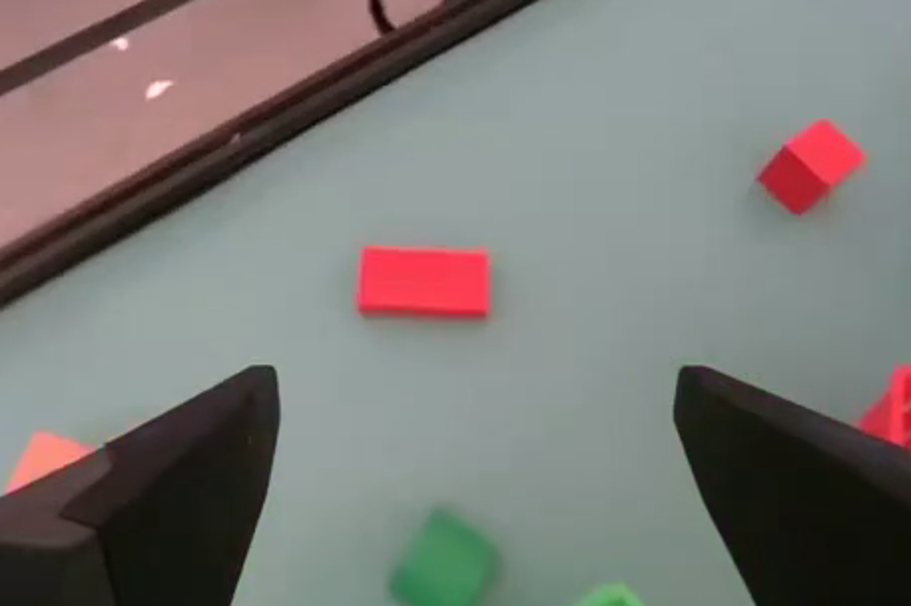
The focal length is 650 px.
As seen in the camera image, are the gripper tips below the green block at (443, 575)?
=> No.
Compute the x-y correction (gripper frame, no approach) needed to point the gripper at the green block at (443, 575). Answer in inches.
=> It's 0.1 inches left and 5.1 inches down in the gripper's frame.
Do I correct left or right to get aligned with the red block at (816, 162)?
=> Looks like right.
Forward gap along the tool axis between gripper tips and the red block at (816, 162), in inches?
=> 8.5 inches in the pointing direction.
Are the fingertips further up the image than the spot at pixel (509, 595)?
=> Yes.
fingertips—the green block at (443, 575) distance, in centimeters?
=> About 16.3 centimeters from the green block at (443, 575).
